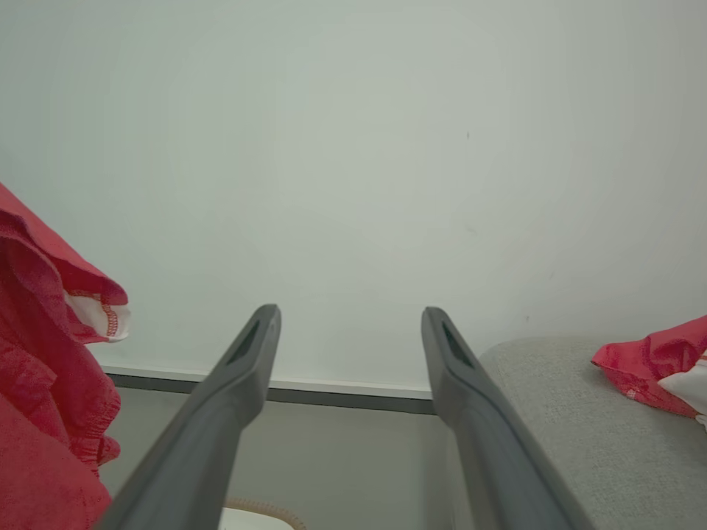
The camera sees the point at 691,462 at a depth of 25 centimetres.
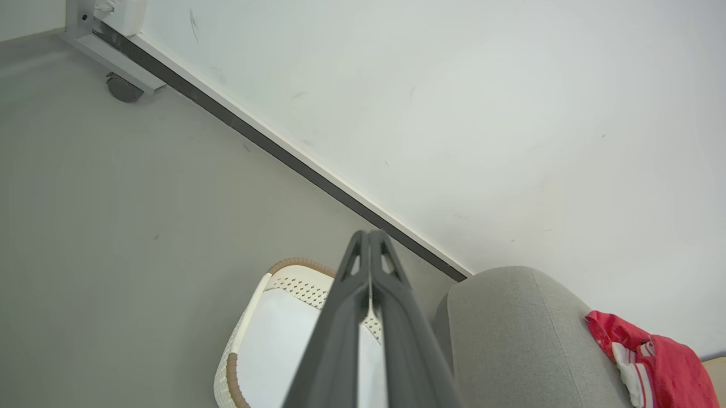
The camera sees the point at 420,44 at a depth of 57 centimetres.
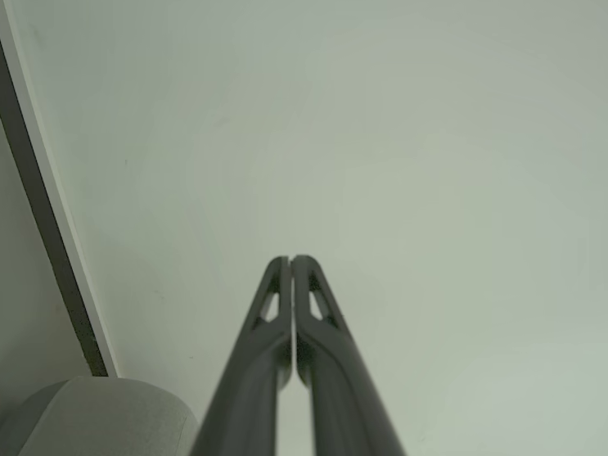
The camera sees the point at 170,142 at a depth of 66 centimetres.
